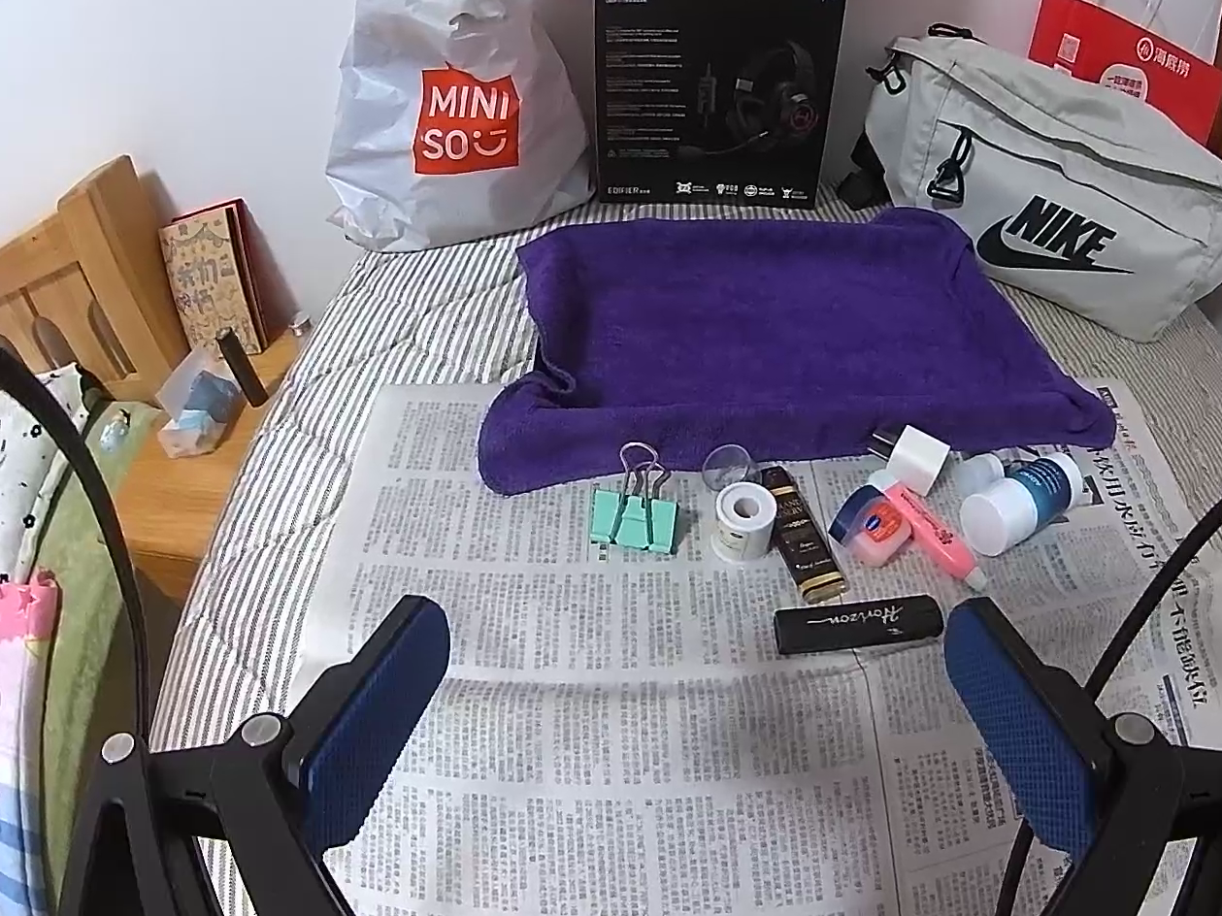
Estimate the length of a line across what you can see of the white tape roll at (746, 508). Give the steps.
Actual size ≈ 3.9 cm
Edges: (739, 562), (748, 482)
Size in the image = √((748 - 739)² + (562 - 482)²) = 81 px
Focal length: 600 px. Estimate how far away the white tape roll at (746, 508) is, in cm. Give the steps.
Distance from the camera = focal length × actual size / size in the image = 600 × 3.9 / 81 = 28.9 cm
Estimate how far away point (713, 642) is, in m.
0.257
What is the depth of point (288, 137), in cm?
51.8
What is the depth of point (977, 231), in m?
0.450
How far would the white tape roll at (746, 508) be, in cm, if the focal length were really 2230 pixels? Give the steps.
Distance from the camera = focal length × actual size / size in the image = 2230 × 3.9 / 81 = 107.4 cm
